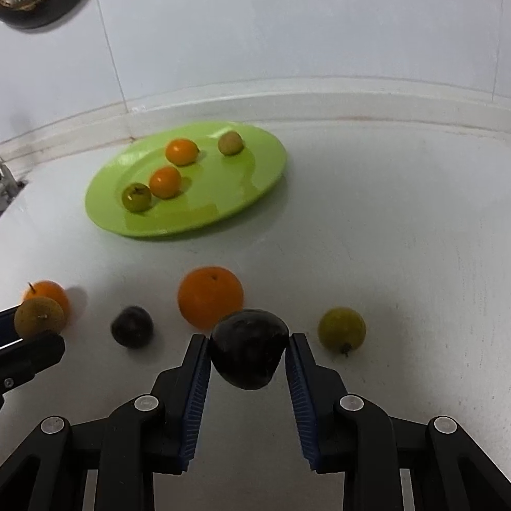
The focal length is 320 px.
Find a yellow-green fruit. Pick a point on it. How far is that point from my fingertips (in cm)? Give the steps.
Where the fingertips would meet: pixel (250, 344), depth ≈ 12.9 cm
Yellow-green fruit: pixel (342, 329), depth ≈ 16.8 cm
Forward = object depth - fingertip depth = 16.8 - 12.9 = 3.9 cm
Right of the fingertips ≈ 5.1 cm
Down from the fingertips ≈ 0.4 cm
Straight-line distance = sqrt(forward^2 + right^2 + down^2) = sqrt(3.9^2 + 5.1^2 + 0.4^2) = 6.4 cm
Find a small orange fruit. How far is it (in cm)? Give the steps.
Position in the image: (210, 294)
Edge pixels: (180, 313), (236, 277)
Apparent span = sqrt((236 - 180)^2 + (313 - 277)^2) = 67 px
True span ≈ 4.0 cm
Distance = focal length * true span / apparent span = 320 * 4.0 / 67 = 19.1 cm
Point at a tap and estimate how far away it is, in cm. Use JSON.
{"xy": [5, 184], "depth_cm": 40.2}
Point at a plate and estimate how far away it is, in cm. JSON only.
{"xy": [221, 184], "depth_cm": 31.2}
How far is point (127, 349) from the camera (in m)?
0.199
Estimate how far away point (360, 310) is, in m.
0.199
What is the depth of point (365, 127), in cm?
39.0
